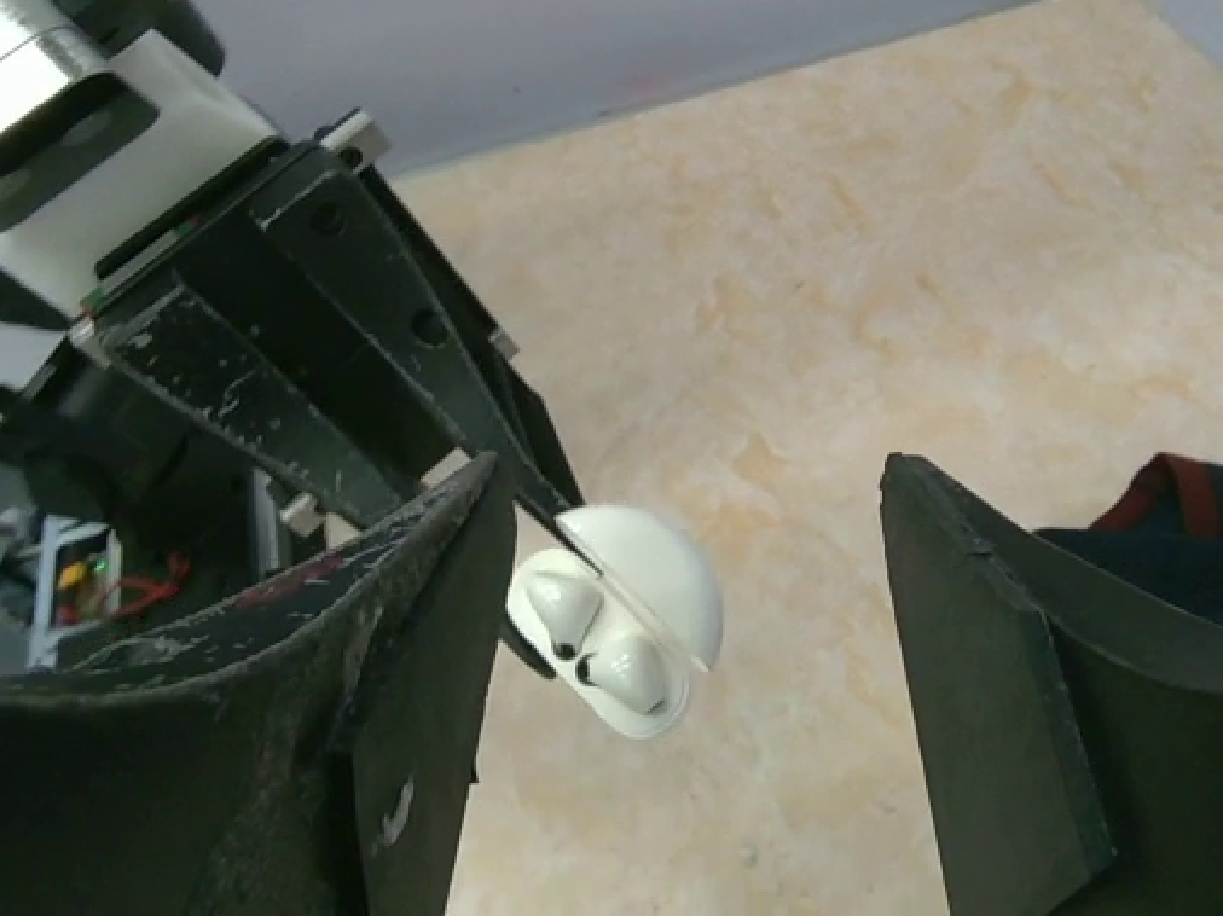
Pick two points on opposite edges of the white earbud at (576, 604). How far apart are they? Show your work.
Physical span ≈ 1.4 cm
Edge pixels: (542, 621), (600, 593)
Span in pixels = sqrt((600 - 542)^2 + (621 - 593)^2) = 64 px
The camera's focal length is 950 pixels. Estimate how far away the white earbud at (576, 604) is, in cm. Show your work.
Distance = focal length * physical span / span in pixels = 950 * 1.4 / 64 = 20.8 cm
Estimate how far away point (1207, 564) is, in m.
0.445
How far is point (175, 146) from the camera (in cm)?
19.9
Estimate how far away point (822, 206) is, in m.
0.663
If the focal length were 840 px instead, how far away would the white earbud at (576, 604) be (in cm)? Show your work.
Distance = focal length * physical span / span in pixels = 840 * 1.4 / 64 = 18.4 cm
